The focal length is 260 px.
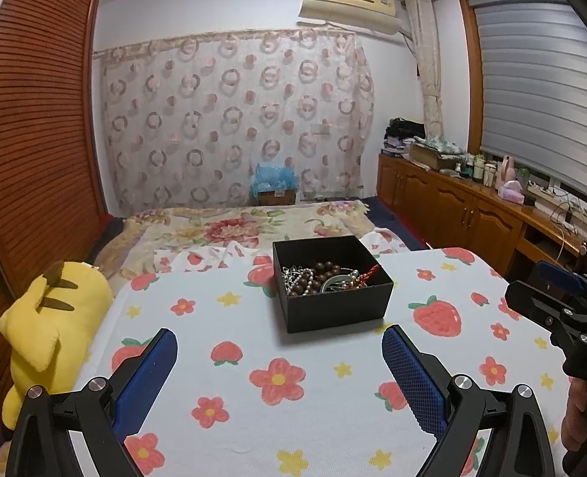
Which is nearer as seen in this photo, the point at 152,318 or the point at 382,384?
the point at 382,384

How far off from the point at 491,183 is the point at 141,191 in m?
2.707

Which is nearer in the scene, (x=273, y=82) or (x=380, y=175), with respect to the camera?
(x=273, y=82)

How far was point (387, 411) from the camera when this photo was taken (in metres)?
0.191

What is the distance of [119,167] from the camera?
1.769 meters

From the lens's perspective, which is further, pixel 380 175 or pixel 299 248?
pixel 380 175

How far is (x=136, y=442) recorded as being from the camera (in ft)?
0.468

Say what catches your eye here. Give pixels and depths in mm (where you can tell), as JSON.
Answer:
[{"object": "slatted wooden wardrobe", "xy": [31, 140]}, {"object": "floral blanket", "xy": [238, 228], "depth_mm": 1228}, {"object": "yellow plush toy", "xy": [51, 328]}, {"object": "black open box", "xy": [334, 307], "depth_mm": 278}]

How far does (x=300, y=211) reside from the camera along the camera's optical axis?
1.410 m

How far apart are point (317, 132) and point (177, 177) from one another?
1.223m

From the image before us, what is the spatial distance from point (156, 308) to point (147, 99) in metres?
2.031

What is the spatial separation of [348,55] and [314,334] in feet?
7.586

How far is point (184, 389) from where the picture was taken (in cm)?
20.7

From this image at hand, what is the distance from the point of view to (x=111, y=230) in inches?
39.91

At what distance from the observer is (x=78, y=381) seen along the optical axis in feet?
0.598

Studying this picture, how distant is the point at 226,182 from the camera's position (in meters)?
2.075

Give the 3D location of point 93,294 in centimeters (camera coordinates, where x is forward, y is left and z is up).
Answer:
(47.7, 49.0, -12.8)

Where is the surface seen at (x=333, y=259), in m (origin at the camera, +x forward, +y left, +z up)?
(0.393, -0.062, -0.033)
